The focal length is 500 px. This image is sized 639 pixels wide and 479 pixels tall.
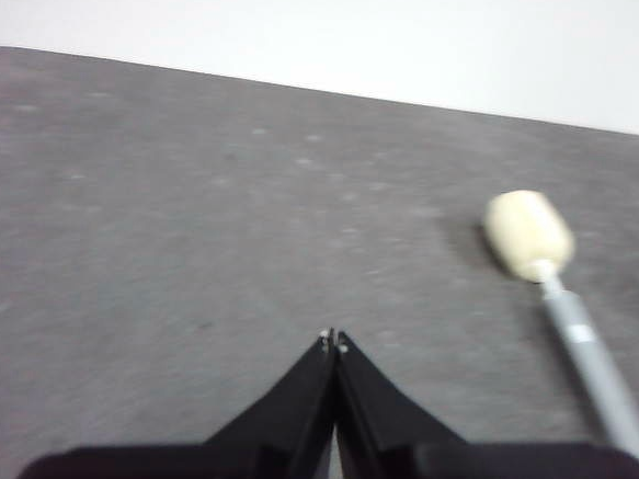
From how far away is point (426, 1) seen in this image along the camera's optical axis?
2.252 ft

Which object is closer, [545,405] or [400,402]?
[400,402]

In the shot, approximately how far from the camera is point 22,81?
0.58 m

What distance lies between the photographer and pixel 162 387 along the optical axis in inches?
10.21

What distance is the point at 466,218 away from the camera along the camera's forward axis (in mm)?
484

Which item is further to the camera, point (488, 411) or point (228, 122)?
point (228, 122)

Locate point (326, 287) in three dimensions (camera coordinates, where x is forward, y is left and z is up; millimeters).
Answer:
(352, -5, -34)

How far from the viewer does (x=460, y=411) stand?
0.28 metres

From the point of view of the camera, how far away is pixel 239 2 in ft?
2.17

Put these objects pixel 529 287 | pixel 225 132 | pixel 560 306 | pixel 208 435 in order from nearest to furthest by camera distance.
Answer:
pixel 208 435
pixel 560 306
pixel 529 287
pixel 225 132

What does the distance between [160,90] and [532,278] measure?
48.8 centimetres

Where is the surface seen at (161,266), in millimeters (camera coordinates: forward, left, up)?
(341, 107, -19)

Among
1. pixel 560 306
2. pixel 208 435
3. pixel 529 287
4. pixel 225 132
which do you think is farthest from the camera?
pixel 225 132

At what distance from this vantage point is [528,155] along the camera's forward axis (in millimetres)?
673

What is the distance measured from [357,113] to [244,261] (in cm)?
39.9

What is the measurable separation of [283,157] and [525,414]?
347 millimetres

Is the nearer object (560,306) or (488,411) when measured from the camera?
(488,411)

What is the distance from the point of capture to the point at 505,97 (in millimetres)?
771

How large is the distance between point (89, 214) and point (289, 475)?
35.2 cm

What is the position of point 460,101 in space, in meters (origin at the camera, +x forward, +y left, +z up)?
(0.767, -0.218, 0.213)

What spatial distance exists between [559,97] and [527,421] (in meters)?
0.65

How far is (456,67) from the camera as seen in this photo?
739mm

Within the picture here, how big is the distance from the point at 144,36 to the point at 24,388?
553 millimetres
